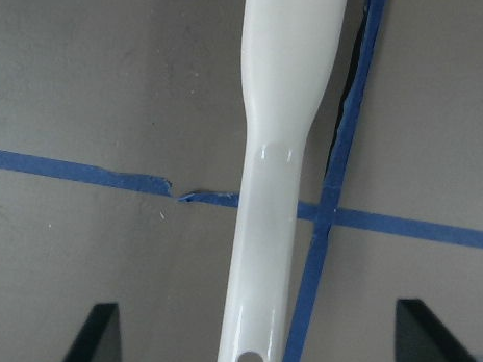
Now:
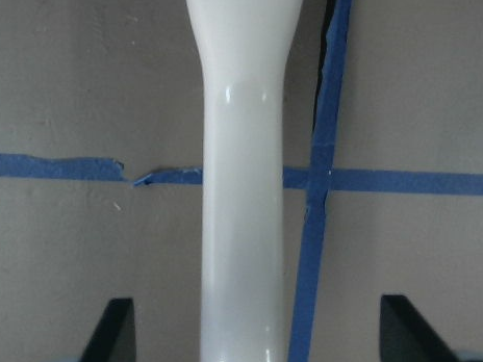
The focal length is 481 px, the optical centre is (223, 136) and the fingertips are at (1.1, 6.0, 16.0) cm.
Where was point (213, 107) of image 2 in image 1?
[252, 159]
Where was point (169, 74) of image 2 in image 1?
[216, 118]
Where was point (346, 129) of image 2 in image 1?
[351, 177]
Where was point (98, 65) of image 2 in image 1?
[163, 105]
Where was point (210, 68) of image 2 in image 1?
[253, 129]
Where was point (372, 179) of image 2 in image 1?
[368, 220]
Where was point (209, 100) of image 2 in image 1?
[249, 152]
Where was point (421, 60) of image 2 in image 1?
[418, 131]
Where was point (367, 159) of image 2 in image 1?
[367, 204]
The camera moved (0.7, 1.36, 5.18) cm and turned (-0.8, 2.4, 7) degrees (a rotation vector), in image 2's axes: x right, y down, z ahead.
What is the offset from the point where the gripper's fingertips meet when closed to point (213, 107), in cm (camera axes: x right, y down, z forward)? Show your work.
Same point in image 1: (252, 159)
Lens distortion: small
Corrected for the turn = (252, 159) rotated by (0.8, -2.4, -7) degrees = (234, 150)
Shift in y = 150 - 107 = 43 px
Pixels from centre = 150 - 136 = 14 px
Depth = (focal length × move down - pixels from centre × move ahead) / shift = (481 × 1.36 - 14 × 5.18) / 43 = (654.16 - 72.52) / 43 = 581.64 / 43 = 13.5 cm
Right of the camera = (x - centre x) × depth / focal length = (213 - 223) × 13.5 / 481 = -0.3 cm
Down from the camera = (y - centre y) × depth / focal length = (107 - 136) × 13.5 / 481 = -0.8 cm
From the fingertips = (right, down, depth) - fingertips = (-0.3, -0.8, 13.5) - (1.1, 6.0, 16.0) = (-1.4, -6.8, -2.5) cm
Is that point where the fingertips would close? no
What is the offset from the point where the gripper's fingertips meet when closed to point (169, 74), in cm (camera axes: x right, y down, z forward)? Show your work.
Same point in image 1: (216, 118)
Lens distortion: small
Corrected for the turn = (216, 118) rotated by (0.8, -2.4, -7) degrees = (193, 113)
Shift in y = 113 - 74 = 39 px
Pixels from centre = 113 - 136 = -23 px
Depth = (focal length × move down - pixels from centre × move ahead) / shift = (481 × 1.36 - (-23) × 5.18) / 39 = (654.16 - (-119.14)) / 39 = 773.3 / 39 = 19.8 cm
Right of the camera = (x - centre x) × depth / focal length = (169 - 223) × 19.8 / 481 = -2.2 cm
Down from the camera = (y - centre y) × depth / focal length = (74 - 136) × 19.8 / 481 = -2.6 cm
From the fingertips = (right, down, depth) - fingertips = (-2.2, -2.6, 19.8) - (1.1, 6.0, 16.0) = (-3.3, -8.6, 3.8) cm
Is that point where the fingertips would close? no
